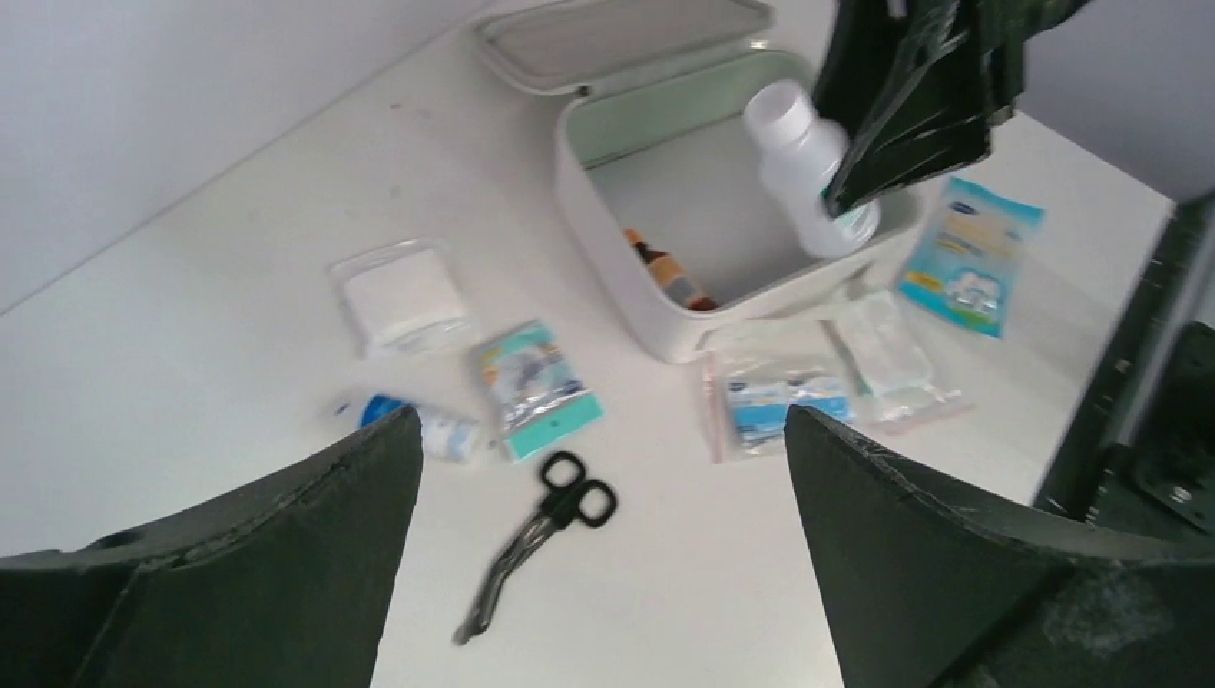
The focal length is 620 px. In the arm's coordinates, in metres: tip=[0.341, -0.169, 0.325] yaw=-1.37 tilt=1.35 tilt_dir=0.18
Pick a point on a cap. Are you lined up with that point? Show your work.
Cap: pixel (778, 115)
Spot straight below the gripper: (575, 576)
Error right in the picture ≈ 0.086 m
Error up in the picture ≈ 0.176 m
Picture right, in the arm's axes = (cos(yaw), sin(yaw)) = (cos(-1.37), sin(-1.37)) = (0.199, -0.980)
Picture up, in the arm's axes = (-sin(yaw), cos(yaw)) = (0.980, 0.199)
Move = error right × picture right + error up × picture up = 0.086 × (0.199, -0.980) + 0.176 × (0.980, 0.199) = (0.190, -0.049) m
Target = tip + move = (0.341, -0.169) + (0.190, -0.049) = (0.531, -0.218) m
Distance to move = √(0.190² + (-0.049)²) = 0.196 m
Lined up (within 0.02 m)? 0.196 ≥ 0.02, so no
